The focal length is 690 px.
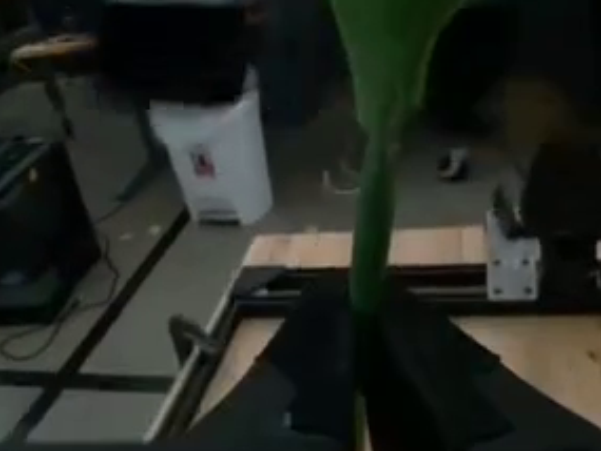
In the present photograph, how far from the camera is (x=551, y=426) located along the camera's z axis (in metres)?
0.06

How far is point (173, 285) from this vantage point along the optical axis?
8.208 ft

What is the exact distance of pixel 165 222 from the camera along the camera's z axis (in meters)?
2.95

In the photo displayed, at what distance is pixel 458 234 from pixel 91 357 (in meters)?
1.67

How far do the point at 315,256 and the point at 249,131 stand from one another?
186.4 centimetres

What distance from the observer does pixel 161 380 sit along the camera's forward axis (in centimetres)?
206.1

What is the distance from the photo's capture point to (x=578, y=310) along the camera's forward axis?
70.4cm

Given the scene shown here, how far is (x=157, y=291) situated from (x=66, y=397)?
538 mm

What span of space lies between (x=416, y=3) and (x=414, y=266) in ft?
2.43

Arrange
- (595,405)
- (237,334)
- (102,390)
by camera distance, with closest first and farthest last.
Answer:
(595,405) → (237,334) → (102,390)

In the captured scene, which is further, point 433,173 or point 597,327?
point 433,173

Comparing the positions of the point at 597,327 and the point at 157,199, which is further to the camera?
the point at 157,199

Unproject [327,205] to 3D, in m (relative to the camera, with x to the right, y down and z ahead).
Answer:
(0.113, -0.085, 2.821)

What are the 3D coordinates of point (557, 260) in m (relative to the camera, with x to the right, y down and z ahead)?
(0.263, 0.035, 0.697)

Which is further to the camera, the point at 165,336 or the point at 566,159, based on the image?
the point at 165,336

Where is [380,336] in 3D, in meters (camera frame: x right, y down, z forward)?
(0.010, 0.014, 0.086)

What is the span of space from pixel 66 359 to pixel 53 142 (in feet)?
2.65

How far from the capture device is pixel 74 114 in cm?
400.4

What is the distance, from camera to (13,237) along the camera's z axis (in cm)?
234.8

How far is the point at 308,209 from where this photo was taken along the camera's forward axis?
280.7cm

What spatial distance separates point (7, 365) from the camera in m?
2.25

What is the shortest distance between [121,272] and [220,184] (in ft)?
1.67

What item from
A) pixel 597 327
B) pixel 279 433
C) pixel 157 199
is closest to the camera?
pixel 279 433
